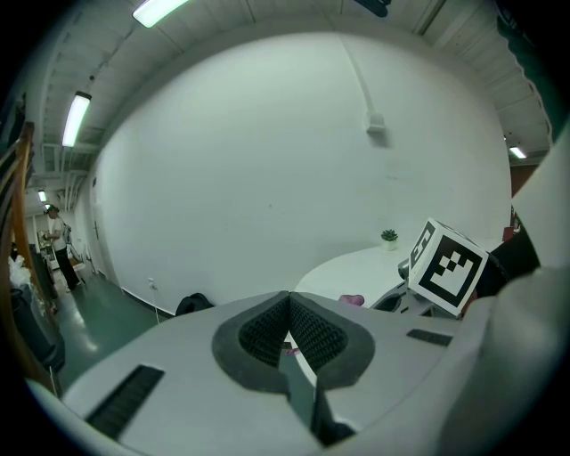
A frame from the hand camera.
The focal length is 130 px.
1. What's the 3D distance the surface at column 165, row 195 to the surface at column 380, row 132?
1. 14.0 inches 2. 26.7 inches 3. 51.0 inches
3
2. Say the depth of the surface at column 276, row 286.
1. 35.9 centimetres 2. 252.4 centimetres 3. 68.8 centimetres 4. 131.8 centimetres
3
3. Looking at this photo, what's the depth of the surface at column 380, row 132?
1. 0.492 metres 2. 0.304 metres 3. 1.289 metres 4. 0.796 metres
1
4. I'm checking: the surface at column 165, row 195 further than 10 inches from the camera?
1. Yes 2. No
1
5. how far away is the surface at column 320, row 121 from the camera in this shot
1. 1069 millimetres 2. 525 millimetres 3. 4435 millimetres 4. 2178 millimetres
2
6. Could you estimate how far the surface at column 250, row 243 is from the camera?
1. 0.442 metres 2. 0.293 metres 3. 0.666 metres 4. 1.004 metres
3
